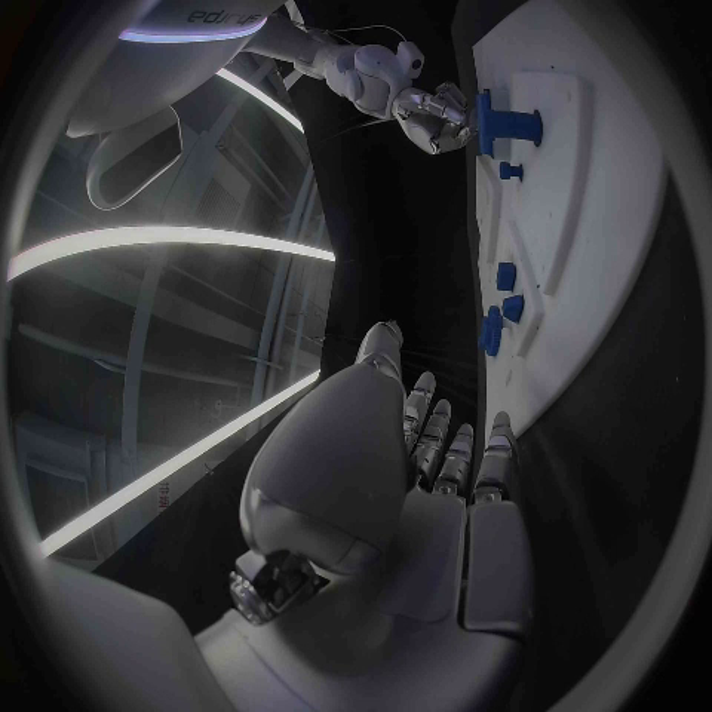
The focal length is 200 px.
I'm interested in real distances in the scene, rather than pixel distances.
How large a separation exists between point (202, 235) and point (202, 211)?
3.378 ft

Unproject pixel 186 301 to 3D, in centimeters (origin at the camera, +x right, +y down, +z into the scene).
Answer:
(-174.9, -44.9, 154.8)

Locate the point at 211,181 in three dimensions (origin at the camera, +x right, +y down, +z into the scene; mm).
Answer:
(-1711, -1633, 1599)

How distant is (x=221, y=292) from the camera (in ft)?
6.082

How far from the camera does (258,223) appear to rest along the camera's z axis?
218.3 cm

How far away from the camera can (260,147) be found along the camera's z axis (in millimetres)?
1948

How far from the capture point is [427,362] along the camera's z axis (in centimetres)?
126.3

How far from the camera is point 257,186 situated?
207.4 cm

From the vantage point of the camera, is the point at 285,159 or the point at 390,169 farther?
the point at 285,159

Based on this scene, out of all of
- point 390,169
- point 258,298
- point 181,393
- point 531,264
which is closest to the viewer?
point 531,264

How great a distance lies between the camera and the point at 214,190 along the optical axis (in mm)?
1659

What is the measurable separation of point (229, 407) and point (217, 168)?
2.316 metres

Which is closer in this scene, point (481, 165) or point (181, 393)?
point (481, 165)

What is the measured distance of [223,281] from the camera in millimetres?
1848

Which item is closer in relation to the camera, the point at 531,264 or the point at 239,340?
the point at 531,264

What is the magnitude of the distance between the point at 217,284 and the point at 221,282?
0.053 metres

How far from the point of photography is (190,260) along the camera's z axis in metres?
1.521

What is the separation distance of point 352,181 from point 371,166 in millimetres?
187

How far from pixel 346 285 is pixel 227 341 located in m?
1.432

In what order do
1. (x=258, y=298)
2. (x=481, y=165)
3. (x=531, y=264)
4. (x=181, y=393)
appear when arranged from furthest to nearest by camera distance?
(x=258, y=298) → (x=181, y=393) → (x=481, y=165) → (x=531, y=264)

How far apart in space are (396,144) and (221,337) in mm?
2186

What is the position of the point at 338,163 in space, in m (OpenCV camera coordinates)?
(-0.146, -1.147, 1.214)

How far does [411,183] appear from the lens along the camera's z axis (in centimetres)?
108.2
